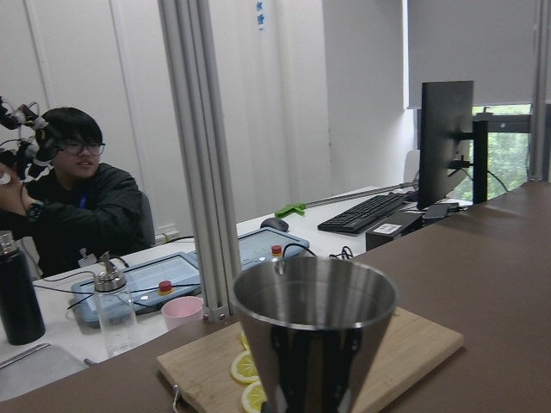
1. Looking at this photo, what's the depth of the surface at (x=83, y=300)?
Roughly 0.901 m.
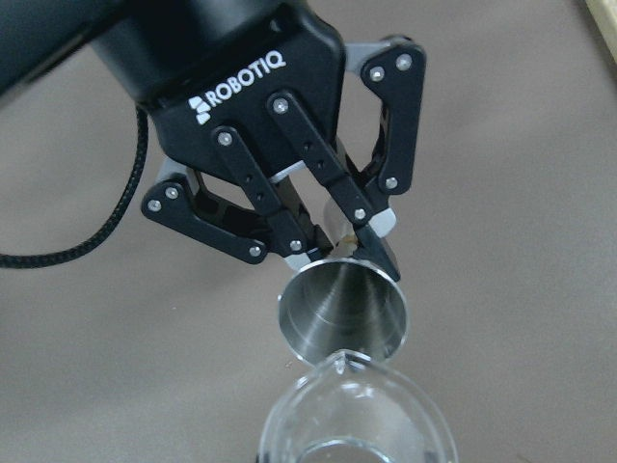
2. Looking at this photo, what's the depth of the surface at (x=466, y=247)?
Roughly 0.342 m.
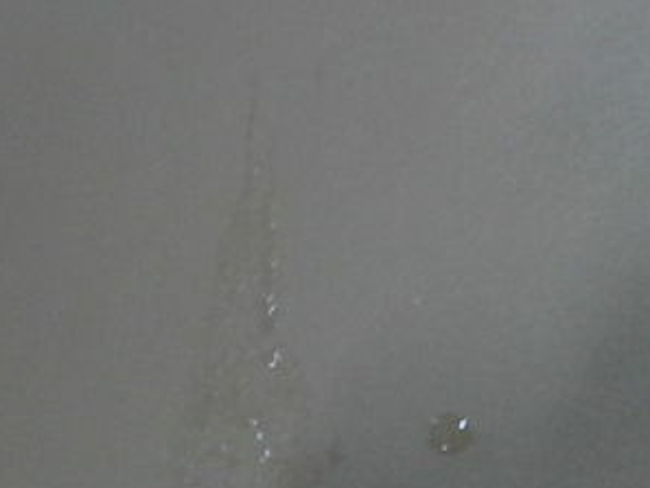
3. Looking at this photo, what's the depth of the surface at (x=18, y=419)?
Roughly 0.262 m.
